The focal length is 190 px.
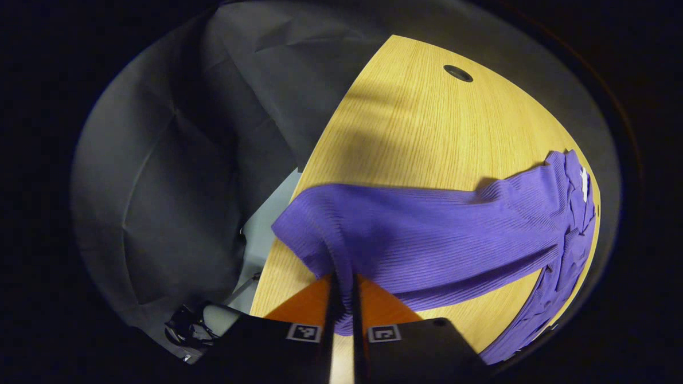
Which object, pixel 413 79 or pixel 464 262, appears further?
pixel 413 79

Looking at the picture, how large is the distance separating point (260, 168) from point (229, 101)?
34.8 cm

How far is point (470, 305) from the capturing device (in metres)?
0.114

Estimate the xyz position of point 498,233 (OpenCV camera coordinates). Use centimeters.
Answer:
(16.1, 4.5, 13.2)

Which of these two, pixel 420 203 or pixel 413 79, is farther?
pixel 413 79

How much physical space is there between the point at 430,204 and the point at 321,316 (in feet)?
0.413

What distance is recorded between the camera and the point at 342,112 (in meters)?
0.181

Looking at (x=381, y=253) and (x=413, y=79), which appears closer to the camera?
(x=381, y=253)

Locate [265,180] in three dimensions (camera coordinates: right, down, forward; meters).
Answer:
(-0.334, -0.061, 0.755)

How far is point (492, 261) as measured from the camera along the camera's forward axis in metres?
0.122

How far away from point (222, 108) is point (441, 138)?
55.2cm

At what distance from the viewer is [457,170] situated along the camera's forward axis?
6.25 inches

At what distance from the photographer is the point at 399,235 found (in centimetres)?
13.8

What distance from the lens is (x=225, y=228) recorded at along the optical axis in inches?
22.55

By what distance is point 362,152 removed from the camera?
16.6 centimetres

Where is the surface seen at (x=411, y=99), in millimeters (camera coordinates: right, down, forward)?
(85, -130, 187)

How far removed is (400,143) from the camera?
0.553ft

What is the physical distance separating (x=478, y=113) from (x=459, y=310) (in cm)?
28.0

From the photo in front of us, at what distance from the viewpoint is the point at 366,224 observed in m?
0.142

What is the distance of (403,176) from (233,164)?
1.994 ft
